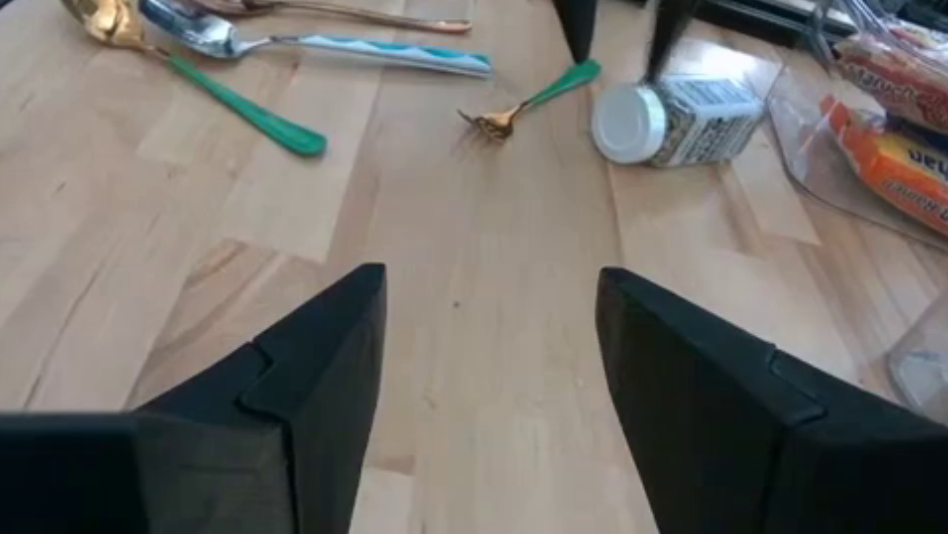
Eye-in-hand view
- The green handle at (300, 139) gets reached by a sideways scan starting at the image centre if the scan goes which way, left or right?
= left
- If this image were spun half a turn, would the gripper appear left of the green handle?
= yes
